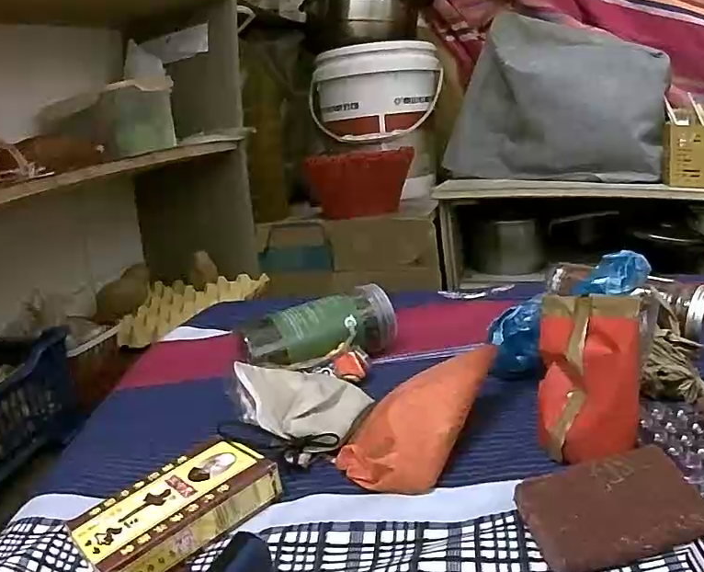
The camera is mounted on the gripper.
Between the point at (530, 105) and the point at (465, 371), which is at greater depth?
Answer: The point at (530, 105) is further.
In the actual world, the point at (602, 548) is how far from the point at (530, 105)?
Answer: The distance is about 1.056 m.
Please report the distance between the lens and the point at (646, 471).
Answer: Close to 0.244 m.
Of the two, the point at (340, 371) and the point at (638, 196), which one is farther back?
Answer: The point at (638, 196) is the more distant one.
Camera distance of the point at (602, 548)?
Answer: 0.208 m or so.
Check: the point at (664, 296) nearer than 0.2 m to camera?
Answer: No
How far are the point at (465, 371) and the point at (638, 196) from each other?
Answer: About 0.828 m apart.
